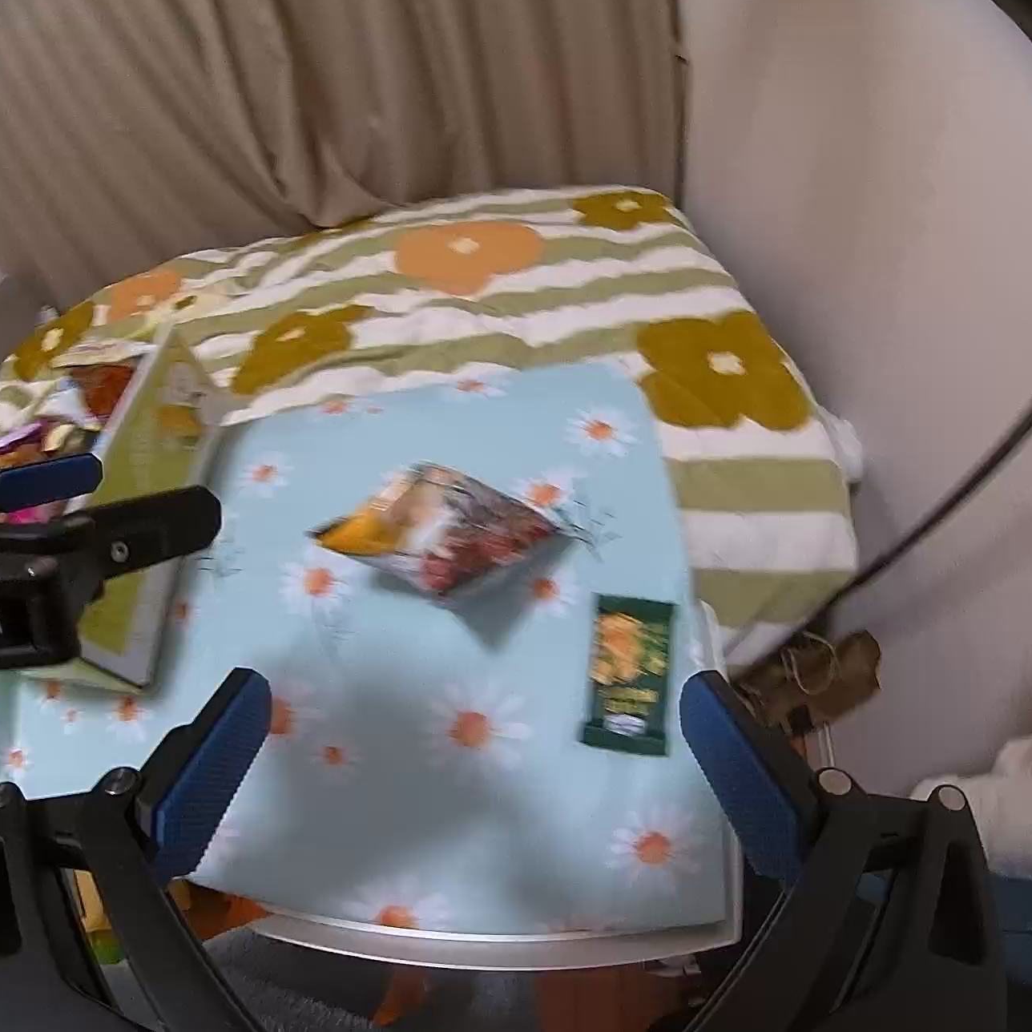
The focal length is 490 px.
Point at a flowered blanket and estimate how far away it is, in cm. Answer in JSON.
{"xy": [471, 312], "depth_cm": 79.3}
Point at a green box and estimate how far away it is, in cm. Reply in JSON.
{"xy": [138, 446], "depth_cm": 32.0}
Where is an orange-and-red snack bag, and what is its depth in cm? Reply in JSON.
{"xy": [443, 532], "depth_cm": 27.6}
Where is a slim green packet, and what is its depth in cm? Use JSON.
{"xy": [629, 672], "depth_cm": 27.7}
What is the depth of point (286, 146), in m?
0.872
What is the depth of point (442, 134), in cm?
102.0
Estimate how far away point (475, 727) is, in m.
0.284
